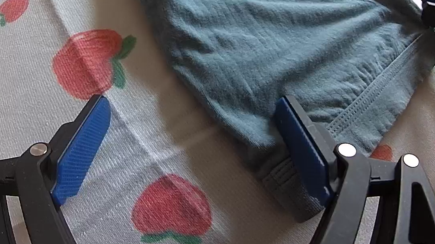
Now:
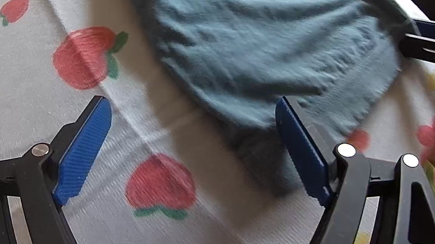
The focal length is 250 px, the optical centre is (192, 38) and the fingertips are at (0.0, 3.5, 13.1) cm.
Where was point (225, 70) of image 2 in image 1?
[244, 81]
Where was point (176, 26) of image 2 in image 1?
[190, 30]
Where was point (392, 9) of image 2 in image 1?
[414, 15]
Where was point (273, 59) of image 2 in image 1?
[296, 68]
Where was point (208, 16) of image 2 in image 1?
[225, 20]
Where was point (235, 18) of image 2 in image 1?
[254, 22]
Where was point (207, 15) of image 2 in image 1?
[225, 18]
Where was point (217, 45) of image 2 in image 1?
[235, 53]
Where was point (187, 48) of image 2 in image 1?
[203, 56]
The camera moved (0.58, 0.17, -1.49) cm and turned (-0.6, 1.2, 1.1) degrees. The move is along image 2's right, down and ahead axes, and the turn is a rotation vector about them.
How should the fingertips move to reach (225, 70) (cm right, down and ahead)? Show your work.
In image 1: (244, 81)
Lens distortion: too large to triangulate
Depth by eye ~ 13.6 cm
Right of the camera = (x - centre x) * depth / focal length = (225 - 192) * 13.6 / 250 = 1.8 cm
Down from the camera = (y - centre y) * depth / focal length = (70 - 38) * 13.6 / 250 = 1.7 cm
Offset = (right, down, depth) - fingertips = (1.8, 1.7, 13.6) - (0.0, 3.5, 13.1) = (1.8, -1.8, 0.5) cm
Is that point where the fingertips would close? maybe
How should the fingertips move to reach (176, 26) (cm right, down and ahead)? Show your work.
In image 1: (190, 30)
Lens distortion: small
With the camera's turn undone = (190, 30) rotated by (0.6, -1.2, -1.1) degrees = (185, 27)
Disparity in x = 185 - 176 = 9 px, too small to triangulate
Depth by eye ~ 15.0 cm
Right of the camera = (x - centre x) * depth / focal length = (176 - 192) * 15.0 / 250 = -1.0 cm
Down from the camera = (y - centre y) * depth / focal length = (26 - 38) * 15.0 / 250 = -0.7 cm
Offset = (right, down, depth) - fingertips = (-1.0, -0.7, 15.0) - (0.0, 3.5, 13.1) = (-1.0, -4.2, 1.9) cm
Is that point where the fingertips would close? no
